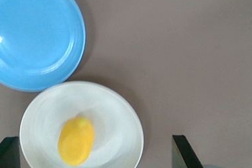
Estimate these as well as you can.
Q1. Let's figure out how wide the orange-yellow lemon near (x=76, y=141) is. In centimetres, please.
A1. 5.9 centimetres.

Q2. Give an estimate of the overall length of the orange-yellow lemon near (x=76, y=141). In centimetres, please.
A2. 8.3 centimetres.

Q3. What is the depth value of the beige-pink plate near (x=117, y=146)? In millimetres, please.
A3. 483 millimetres.

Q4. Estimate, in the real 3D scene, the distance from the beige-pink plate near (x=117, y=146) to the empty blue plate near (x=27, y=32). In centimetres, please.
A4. 26.4 centimetres.

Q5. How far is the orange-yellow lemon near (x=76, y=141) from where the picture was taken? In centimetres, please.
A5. 42.6 centimetres.

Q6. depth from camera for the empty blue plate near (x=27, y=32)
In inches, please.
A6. 17.4 inches.

